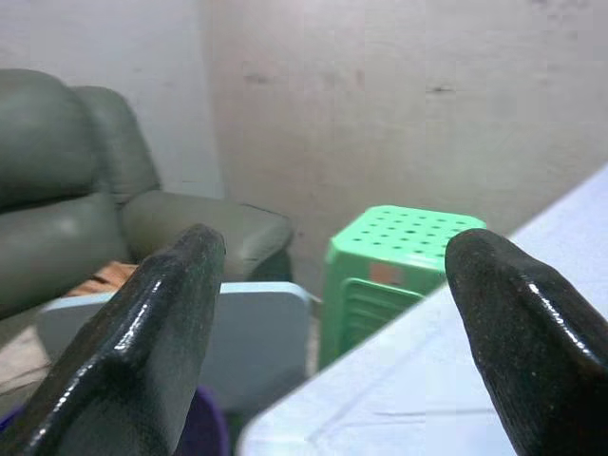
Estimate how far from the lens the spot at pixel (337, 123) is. About 1065mm from the camera.
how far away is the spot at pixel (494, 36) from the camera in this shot The camera is 782mm from the spot at pixel (494, 36).
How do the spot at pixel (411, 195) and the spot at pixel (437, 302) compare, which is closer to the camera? I'd say the spot at pixel (437, 302).
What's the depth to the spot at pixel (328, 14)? About 984mm.
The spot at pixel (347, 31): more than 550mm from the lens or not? Yes
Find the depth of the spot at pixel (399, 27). I'd estimate 867mm.
